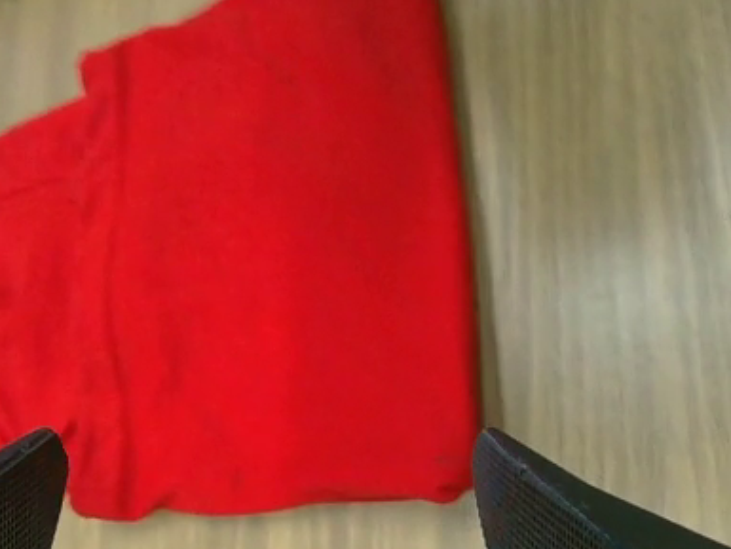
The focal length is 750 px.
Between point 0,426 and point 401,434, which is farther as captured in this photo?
point 0,426

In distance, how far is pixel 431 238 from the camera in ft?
0.937

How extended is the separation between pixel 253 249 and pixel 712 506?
20.1 cm

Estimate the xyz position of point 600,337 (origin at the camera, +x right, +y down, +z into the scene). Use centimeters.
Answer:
(8.0, 2.2, 26.0)

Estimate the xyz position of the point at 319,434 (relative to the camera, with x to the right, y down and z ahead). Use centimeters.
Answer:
(-1.8, 6.3, 29.1)

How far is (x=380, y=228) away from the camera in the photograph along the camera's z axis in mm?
300

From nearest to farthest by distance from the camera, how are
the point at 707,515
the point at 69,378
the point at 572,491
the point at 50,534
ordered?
the point at 572,491 → the point at 50,534 → the point at 707,515 → the point at 69,378

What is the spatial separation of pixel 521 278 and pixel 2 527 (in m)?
0.207

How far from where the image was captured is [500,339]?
0.277m

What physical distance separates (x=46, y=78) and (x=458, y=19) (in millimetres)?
285

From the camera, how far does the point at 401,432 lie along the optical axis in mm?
271

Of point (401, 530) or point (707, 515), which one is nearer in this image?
point (707, 515)

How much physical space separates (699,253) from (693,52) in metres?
0.069

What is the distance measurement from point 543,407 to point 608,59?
0.413 ft

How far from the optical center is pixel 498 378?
0.900 feet

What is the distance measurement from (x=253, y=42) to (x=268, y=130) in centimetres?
4.8

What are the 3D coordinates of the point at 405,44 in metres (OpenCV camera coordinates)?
(0.015, -0.092, 0.311)

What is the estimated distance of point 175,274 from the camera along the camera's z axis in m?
0.346

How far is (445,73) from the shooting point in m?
0.305

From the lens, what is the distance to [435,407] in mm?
266

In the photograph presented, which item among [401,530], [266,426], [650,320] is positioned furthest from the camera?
[266,426]

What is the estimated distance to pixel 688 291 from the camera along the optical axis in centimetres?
25.0
